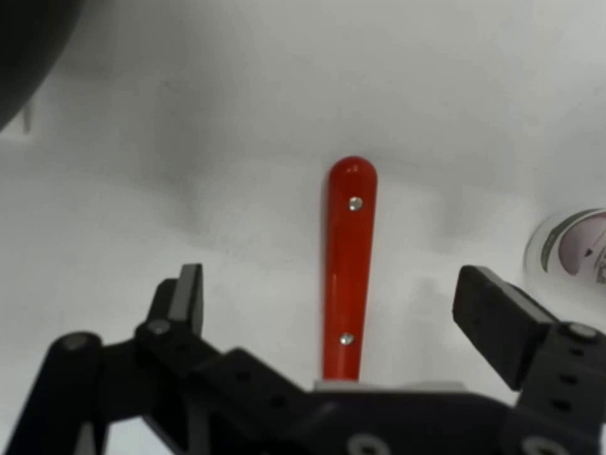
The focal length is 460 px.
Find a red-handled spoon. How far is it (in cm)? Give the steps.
Pixel: (348, 268)
Endpoints: (323, 267), (369, 270)
Apparent size = sqrt((369 - 323)^2 + (270 - 267)^2) = 46 px
Real size ≈ 1.7 cm
Depth = focal length * real size / apparent size = 460 * 1.7 / 46 = 17.0 cm
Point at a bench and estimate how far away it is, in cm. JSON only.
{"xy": [25, 265], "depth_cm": 18.6}
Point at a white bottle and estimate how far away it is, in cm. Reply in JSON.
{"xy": [588, 272], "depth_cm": 14.6}
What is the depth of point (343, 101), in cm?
17.2
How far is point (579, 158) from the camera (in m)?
0.172
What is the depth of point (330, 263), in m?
0.176
